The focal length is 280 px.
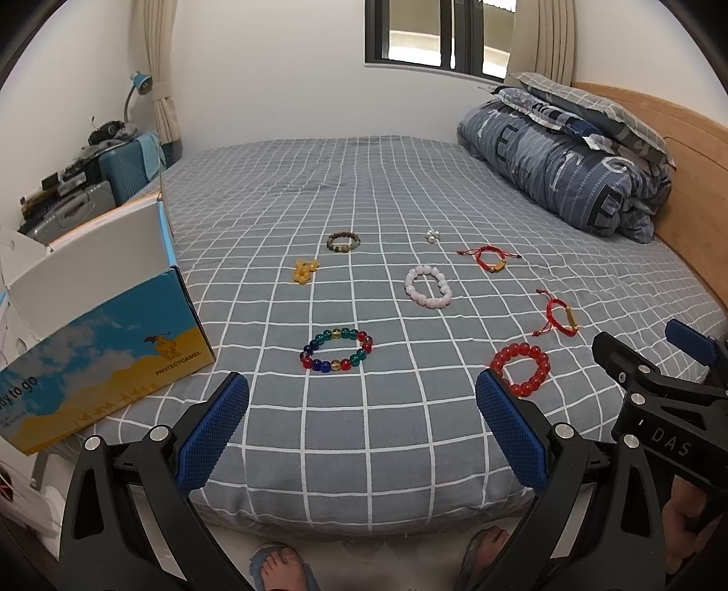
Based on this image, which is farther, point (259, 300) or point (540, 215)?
point (540, 215)

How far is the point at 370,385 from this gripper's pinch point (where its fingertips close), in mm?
112

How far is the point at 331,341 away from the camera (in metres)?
0.28

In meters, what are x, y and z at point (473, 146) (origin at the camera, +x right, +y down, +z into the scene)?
(0.502, -0.688, 1.056)

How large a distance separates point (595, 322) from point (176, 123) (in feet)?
5.53

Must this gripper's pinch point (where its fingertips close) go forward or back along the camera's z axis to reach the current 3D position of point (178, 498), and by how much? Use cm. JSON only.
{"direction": "back", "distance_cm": 9.0}

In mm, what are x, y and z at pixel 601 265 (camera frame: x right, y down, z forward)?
(485, -67, 411)

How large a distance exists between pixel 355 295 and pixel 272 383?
5.90 inches

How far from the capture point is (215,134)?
1.08 metres

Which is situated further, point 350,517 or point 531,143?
point 531,143

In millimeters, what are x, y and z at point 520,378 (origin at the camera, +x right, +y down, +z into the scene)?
(158, 80, 239)

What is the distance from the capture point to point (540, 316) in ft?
1.03

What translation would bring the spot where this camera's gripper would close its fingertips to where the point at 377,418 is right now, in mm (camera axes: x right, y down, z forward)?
(12, 60, 78)

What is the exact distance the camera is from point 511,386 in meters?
0.23

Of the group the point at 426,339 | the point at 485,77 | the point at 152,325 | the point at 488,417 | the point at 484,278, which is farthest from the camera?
the point at 485,77

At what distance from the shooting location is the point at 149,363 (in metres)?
0.20

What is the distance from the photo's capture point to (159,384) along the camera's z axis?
0.21m

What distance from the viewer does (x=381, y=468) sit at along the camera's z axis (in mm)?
179

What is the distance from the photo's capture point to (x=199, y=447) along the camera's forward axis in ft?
0.21

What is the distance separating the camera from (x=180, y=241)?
0.46 meters

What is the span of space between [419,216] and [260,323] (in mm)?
409

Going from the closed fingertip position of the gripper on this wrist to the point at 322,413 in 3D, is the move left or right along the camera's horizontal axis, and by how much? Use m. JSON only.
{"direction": "left", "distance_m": 0.031}

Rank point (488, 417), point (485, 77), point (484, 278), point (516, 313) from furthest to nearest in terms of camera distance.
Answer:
point (485, 77) → point (484, 278) → point (516, 313) → point (488, 417)

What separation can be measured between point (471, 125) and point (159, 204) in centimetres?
121.4

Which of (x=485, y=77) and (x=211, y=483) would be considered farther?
(x=485, y=77)

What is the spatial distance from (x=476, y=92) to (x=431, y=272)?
1.22 meters

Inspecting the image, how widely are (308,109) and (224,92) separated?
44.0 centimetres
